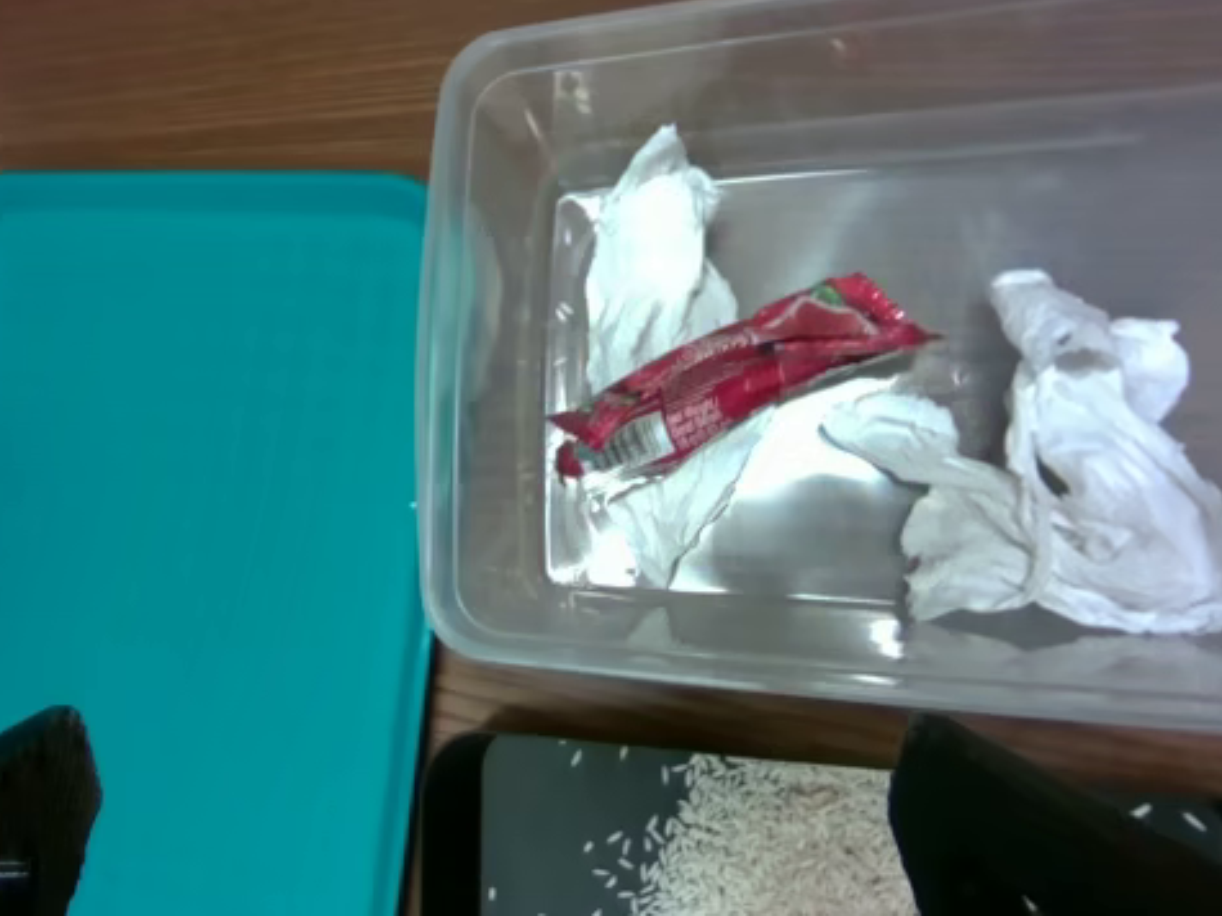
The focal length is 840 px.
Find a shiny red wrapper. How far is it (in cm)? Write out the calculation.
Location: (837, 325)
Edges: (555, 467), (890, 302)
Span in the image = sqrt((890 - 555)**2 + (467 - 302)**2) = 373 px
Physical span ~ 13.1 cm
Distance from the camera = focal length * physical span / span in the image = 840 * 13.1 / 373 = 29.5 cm
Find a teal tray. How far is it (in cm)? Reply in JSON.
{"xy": [145, 564], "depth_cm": 39.1}
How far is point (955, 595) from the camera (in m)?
0.271
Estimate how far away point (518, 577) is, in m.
0.329
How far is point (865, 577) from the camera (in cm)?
29.2
